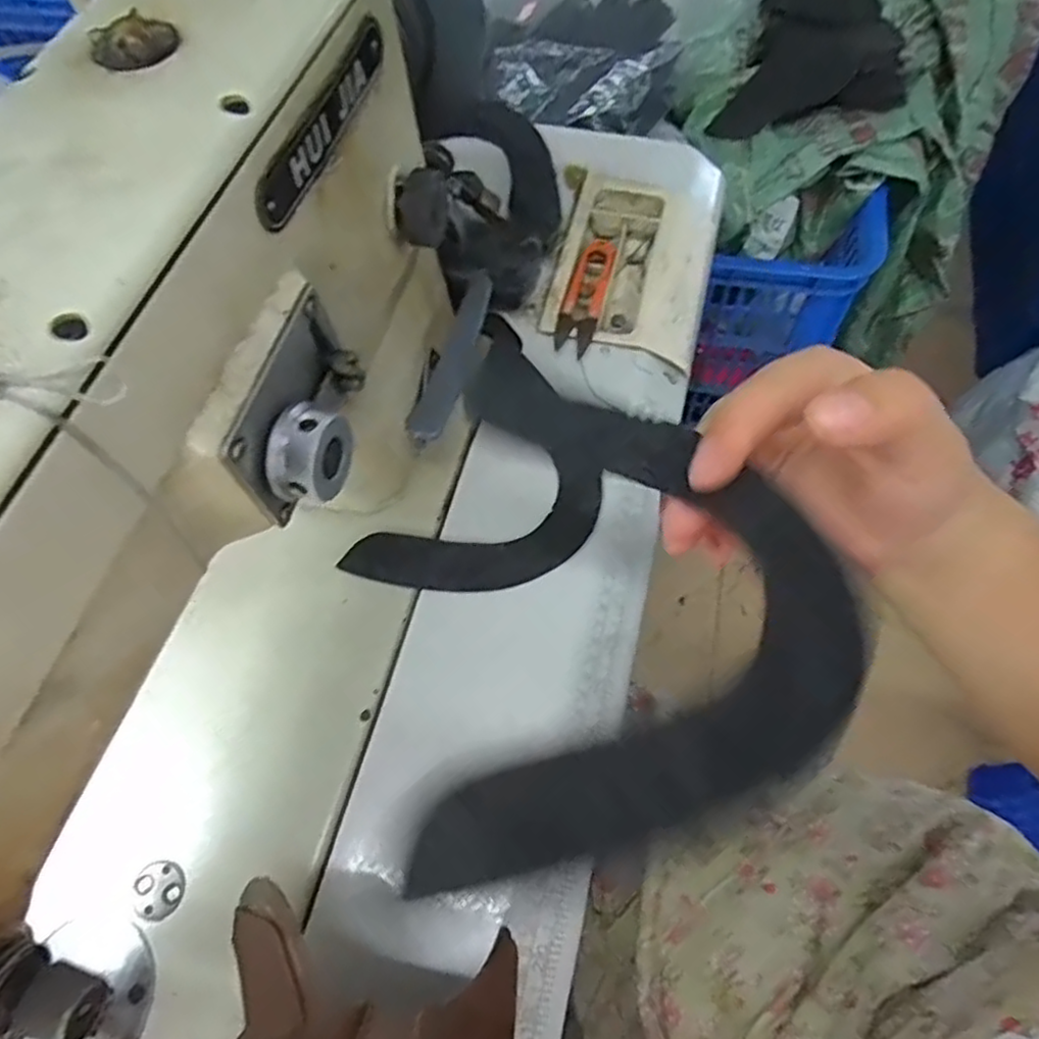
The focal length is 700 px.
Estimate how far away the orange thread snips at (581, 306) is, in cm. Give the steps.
Edge pixels: (613, 242), (577, 359)
Real span ≈ 8.4 cm
Span in pixels = √((613 − 577)² + (359 − 242)²) = 122 px
Distance = focal length × real span ÷ span in pixels = 700 × 8.4 ÷ 122 = 48.2 cm
